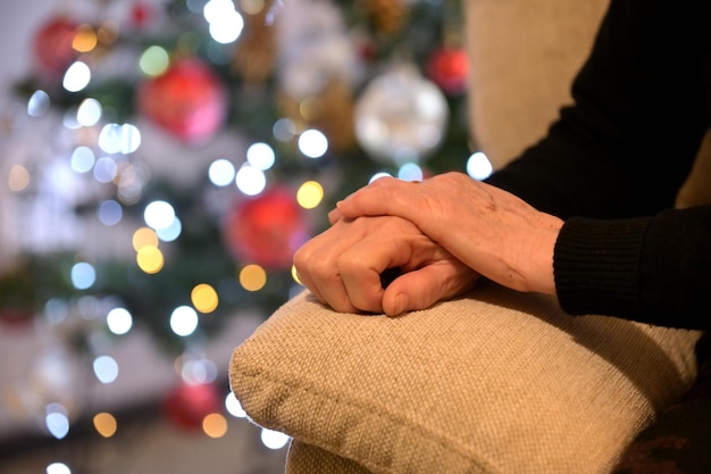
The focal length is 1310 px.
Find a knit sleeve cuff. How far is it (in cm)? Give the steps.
Pixel: (599, 266)
Endpoints: (587, 313), (610, 221)
Size in the image = √((610 − 587)² + (313 − 221)²) = 95 px
Physical size ≈ 7.5 cm
Distance from the camera = focal length × physical size / size in the image = 1310 × 7.5 / 95 = 103.4 cm
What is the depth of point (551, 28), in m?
1.513
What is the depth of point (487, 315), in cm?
105.2
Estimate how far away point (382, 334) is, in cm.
100.5
